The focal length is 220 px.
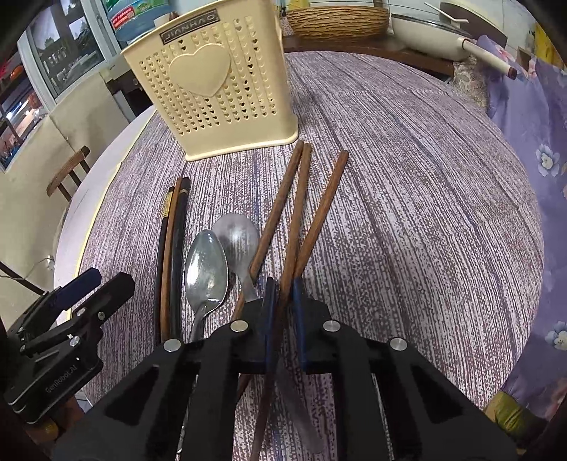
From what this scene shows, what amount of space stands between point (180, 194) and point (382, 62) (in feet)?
1.574

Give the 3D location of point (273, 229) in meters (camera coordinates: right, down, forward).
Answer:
(-0.007, 0.000, 0.153)

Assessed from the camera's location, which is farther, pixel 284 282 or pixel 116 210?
pixel 116 210

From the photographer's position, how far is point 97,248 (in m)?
0.189

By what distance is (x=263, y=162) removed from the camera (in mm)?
198

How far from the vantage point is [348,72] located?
0.306 m

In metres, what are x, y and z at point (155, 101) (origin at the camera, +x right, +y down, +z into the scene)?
(-0.125, -0.123, 0.158)

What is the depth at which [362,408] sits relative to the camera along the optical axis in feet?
0.131

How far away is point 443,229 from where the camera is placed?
0.418 feet

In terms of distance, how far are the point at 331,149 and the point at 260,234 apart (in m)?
0.106

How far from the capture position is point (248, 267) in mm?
140

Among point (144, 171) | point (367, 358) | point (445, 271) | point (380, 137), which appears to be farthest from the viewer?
point (144, 171)

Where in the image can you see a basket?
(337, 17)

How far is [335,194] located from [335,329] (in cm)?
10.9

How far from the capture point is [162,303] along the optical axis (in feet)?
0.436

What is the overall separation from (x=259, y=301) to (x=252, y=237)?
0.058 meters

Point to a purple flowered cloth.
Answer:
(532,124)

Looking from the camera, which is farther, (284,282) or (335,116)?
(335,116)

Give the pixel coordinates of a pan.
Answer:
(442, 32)

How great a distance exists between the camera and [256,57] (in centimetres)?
13.1
